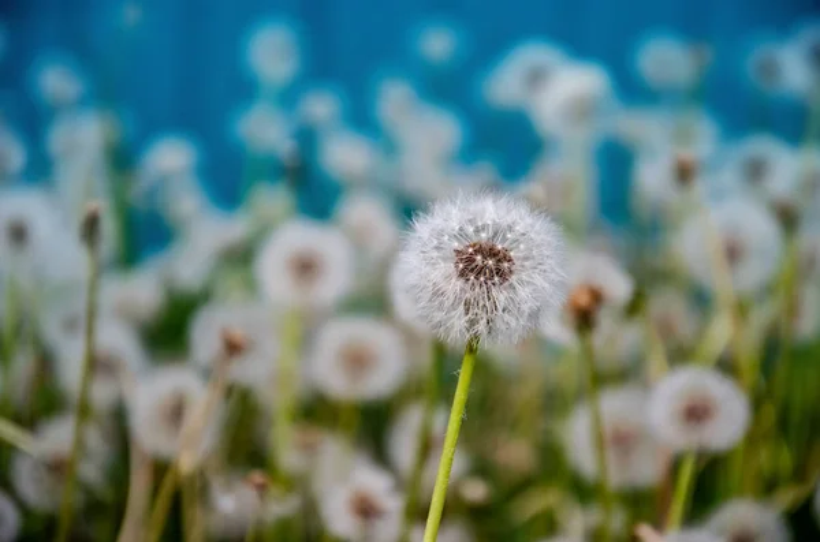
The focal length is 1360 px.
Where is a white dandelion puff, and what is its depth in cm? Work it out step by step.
Pixel: (483, 268)
Edges: (402, 262), (562, 275)
Size in pixels = √((562 - 402)² + (275 - 262)²) = 161 px
Physical size ≈ 4.7 cm
Distance from the camera = focal length · physical size / size in pixels = 1360 · 4.7 / 161 = 39.7 cm
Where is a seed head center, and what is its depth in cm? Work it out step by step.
Pixel: (484, 264)
Edges: (455, 260), (514, 268)
Size in pixels = √((514 - 455)² + (268 - 260)²) = 60 px
Physical size ≈ 1.7 cm
Distance from the camera = focal length · physical size / size in pixels = 1360 · 1.7 / 60 = 38.5 cm
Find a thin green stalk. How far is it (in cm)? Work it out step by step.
Pixel: (682, 492)
Edges: (671, 530), (692, 452)
Size in pixels = √((692 - 671)² + (530 - 452)²) = 81 px
Physical size ≈ 3.0 cm
Distance from the camera = focal length · physical size / size in pixels = 1360 · 3.0 / 81 = 50.4 cm
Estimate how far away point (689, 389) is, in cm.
54.7
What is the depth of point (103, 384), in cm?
65.6
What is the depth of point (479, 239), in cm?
40.0
